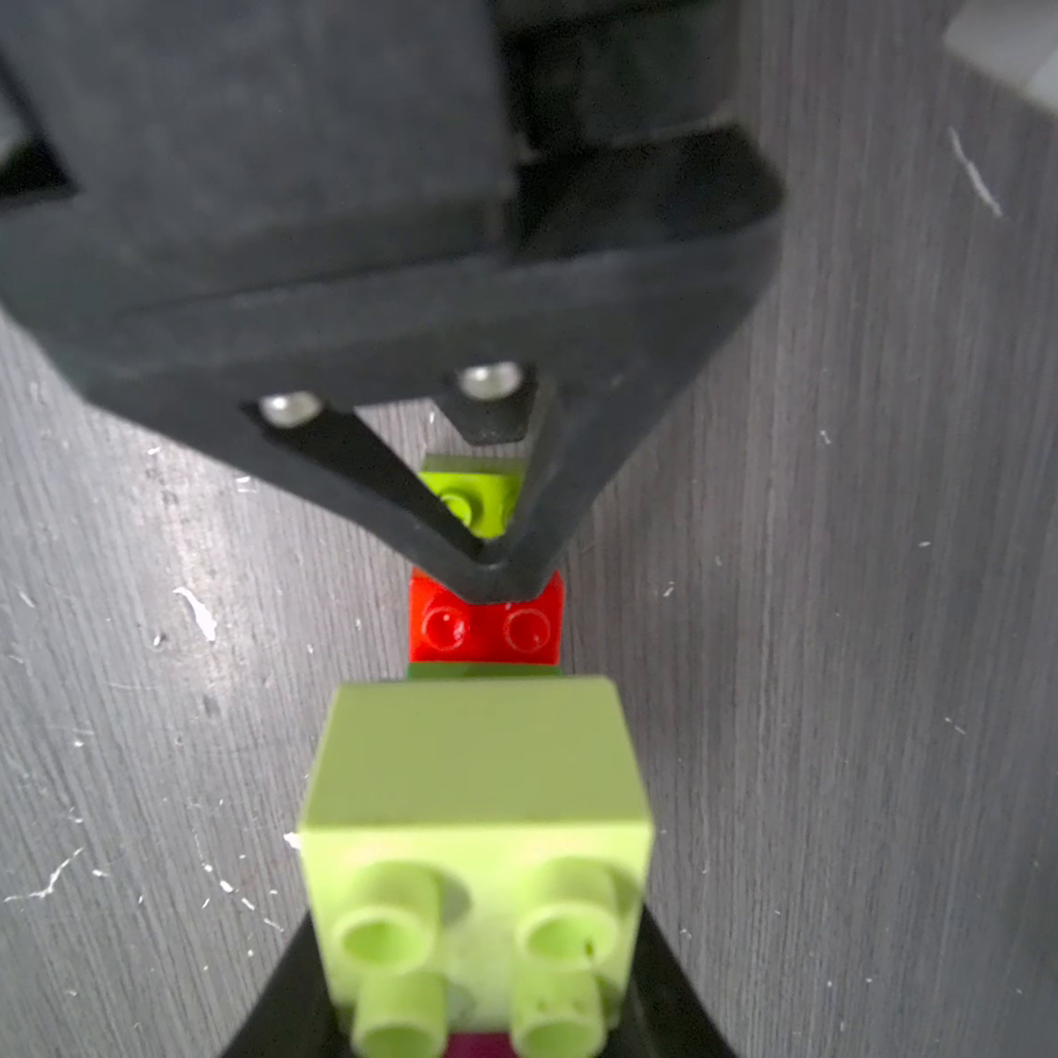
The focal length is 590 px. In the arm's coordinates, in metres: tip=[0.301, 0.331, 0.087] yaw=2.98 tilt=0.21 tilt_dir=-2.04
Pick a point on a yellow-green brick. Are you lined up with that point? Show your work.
Yellow-green brick: pixel (475, 813)
Going straight down, the gripper lands at: (498, 872)
Error right in the image ~ -0.004 m
Error up in the image ~ 0.034 m
Image right, in the arm's axes = (cos(yaw), sin(yaw)) = (cos(2.98), sin(2.98)) = (-0.987, 0.161)
Image up, in the arm's axes = (-sin(yaw), cos(yaw)) = (-0.161, -0.987)
Move = error right * image right + error up * image up = -0.004 * (-0.987, 0.161) + 0.034 * (-0.161, -0.987) = (-0.002, -0.034) m
Goal = tip + move = (0.301, 0.331) + (-0.002, -0.034) = (0.299, 0.297) m
Length of the move = sqrt((-0.002)**2 + (-0.034)**2) = 0.034 m
Lined up (within 0.02 m)? 0.034 >= 0.02, so no
